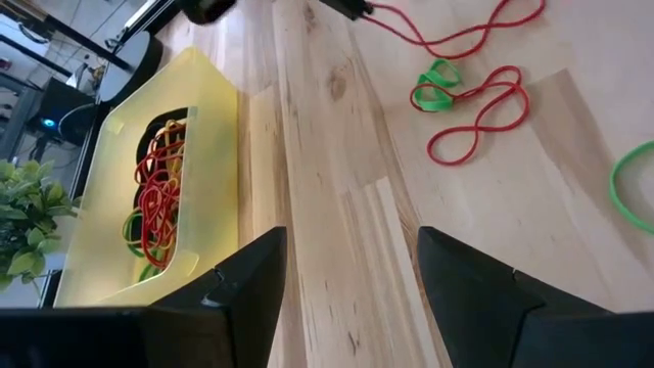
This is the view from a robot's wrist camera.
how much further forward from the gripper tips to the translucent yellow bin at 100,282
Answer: 18.7cm
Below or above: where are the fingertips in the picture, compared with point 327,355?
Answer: Above
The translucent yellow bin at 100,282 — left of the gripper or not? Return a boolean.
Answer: True
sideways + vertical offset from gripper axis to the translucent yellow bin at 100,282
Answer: Left 24.7cm, down 15.3cm
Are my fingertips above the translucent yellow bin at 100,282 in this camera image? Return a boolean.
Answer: True
